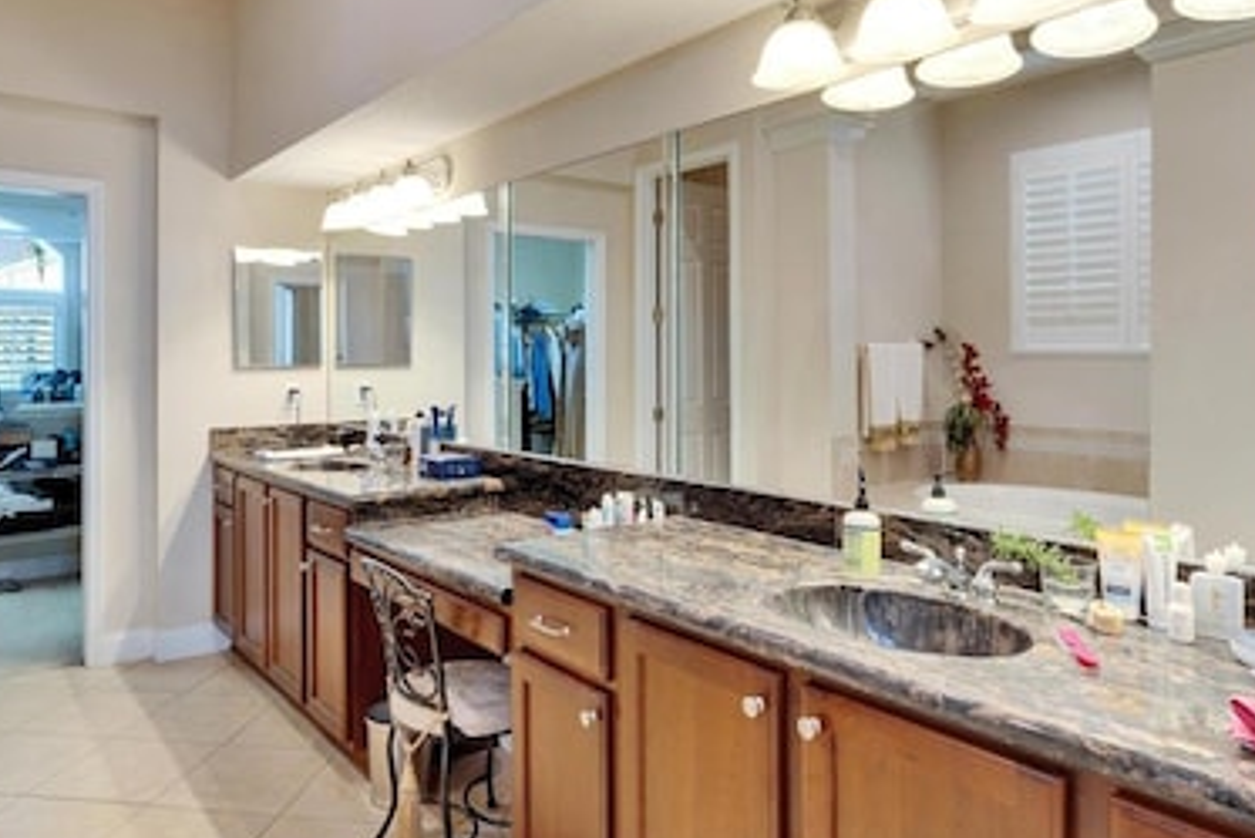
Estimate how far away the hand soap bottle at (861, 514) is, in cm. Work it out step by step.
Edges: (860, 466), (869, 576)
Physical size ≈ 23.8 cm
Apparent size = √((869 − 860)² + (576 − 466)²) = 110 px
Focal length ≈ 910 px
Depth = focal length × physical size ÷ apparent size = 910 × 23.8 ÷ 110 = 196.9 cm
